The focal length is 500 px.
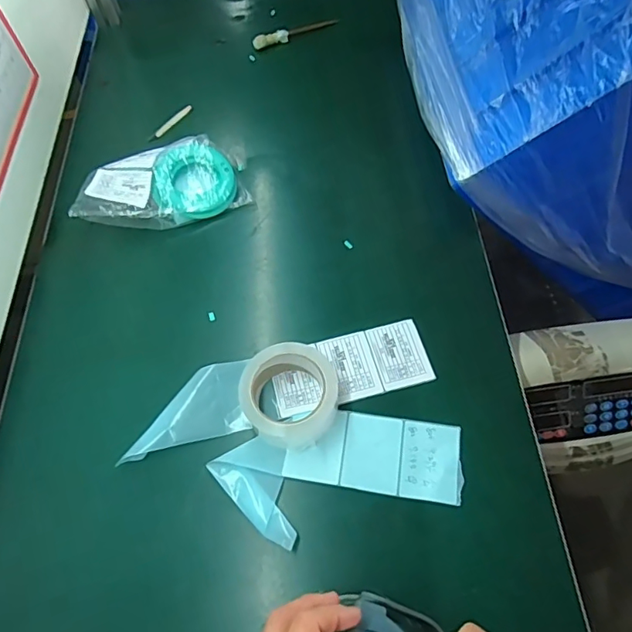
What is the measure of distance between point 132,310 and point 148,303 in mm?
22

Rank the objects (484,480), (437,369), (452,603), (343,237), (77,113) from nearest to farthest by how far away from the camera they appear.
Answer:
(452,603), (484,480), (437,369), (343,237), (77,113)

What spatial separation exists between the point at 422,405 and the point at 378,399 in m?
0.049

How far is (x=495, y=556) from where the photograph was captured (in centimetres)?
48.5

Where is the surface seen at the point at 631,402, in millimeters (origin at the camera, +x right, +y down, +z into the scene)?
(385, 105, 610)

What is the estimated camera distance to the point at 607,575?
1.107 metres

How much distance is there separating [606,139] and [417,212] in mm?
251

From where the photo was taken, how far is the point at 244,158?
0.769m

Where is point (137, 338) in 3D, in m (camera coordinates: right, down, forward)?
(-0.225, 0.028, 0.629)

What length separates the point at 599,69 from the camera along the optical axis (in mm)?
522

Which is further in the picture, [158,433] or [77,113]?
[77,113]

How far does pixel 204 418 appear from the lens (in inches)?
21.94

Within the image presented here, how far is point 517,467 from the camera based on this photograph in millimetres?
524

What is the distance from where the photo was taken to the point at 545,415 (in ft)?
2.013

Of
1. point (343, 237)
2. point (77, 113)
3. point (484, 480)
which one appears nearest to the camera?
point (484, 480)

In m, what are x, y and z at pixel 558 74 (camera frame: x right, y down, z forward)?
(0.270, -0.269, 0.558)

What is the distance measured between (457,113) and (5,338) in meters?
0.615

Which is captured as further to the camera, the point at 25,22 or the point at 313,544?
the point at 25,22

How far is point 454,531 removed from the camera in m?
0.496

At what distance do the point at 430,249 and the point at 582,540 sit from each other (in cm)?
89.3

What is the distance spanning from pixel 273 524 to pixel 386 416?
165 mm

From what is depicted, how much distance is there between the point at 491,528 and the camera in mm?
496

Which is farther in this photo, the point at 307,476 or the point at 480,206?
the point at 480,206
